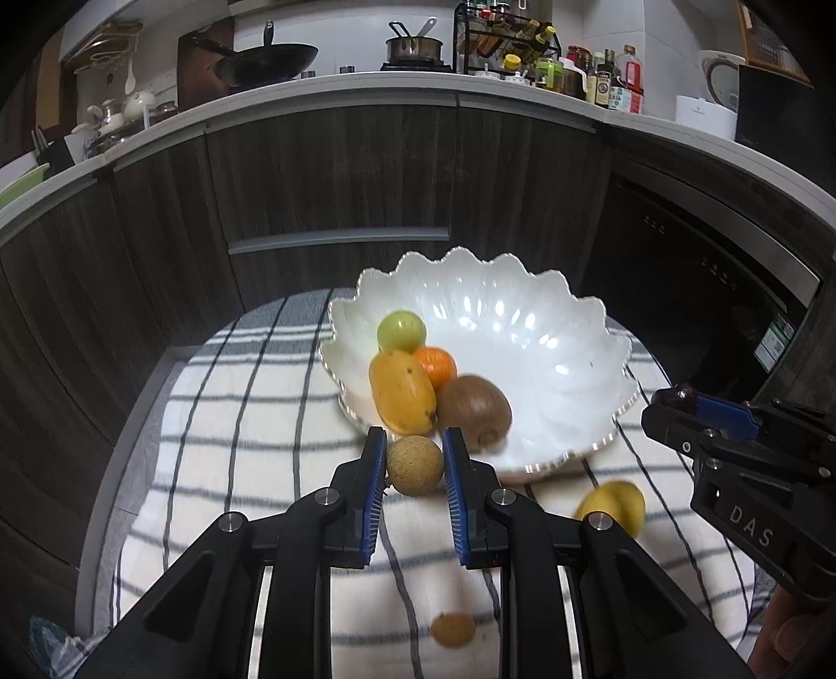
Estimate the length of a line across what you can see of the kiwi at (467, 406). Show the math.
True size ≈ 6.0 cm
Edge pixels: (441, 388), (505, 434)
Size in pixels = √((505 − 441)² + (434 − 388)²) = 79 px
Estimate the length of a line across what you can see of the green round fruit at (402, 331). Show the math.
True size ≈ 4.6 cm
Edge pixels: (377, 329), (426, 333)
Size in pixels = √((426 − 377)² + (333 − 329)²) = 49 px
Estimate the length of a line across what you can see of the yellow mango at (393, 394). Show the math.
True size ≈ 4.8 cm
Edge pixels: (373, 399), (432, 386)
Size in pixels = √((432 − 373)² + (399 − 386)²) = 60 px
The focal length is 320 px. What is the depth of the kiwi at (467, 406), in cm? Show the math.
Distance = focal length × true size / size in pixels = 320 × 6.0 / 79 = 24.3 cm
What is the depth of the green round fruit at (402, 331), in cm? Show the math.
Distance = focal length × true size / size in pixels = 320 × 4.6 / 49 = 30.0 cm
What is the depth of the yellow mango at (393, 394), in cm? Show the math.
Distance = focal length × true size / size in pixels = 320 × 4.8 / 60 = 25.6 cm
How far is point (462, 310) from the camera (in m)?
0.37
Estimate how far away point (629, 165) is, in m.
0.52
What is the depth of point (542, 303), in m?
0.35
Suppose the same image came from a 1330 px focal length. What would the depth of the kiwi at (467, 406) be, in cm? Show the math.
Distance = focal length × true size / size in pixels = 1330 × 6.0 / 79 = 101.0 cm
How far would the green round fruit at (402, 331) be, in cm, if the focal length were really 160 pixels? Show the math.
Distance = focal length × true size / size in pixels = 160 × 4.6 / 49 = 15.0 cm
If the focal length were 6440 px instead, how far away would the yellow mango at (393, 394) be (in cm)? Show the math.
Distance = focal length × true size / size in pixels = 6440 × 4.8 / 60 = 515.2 cm
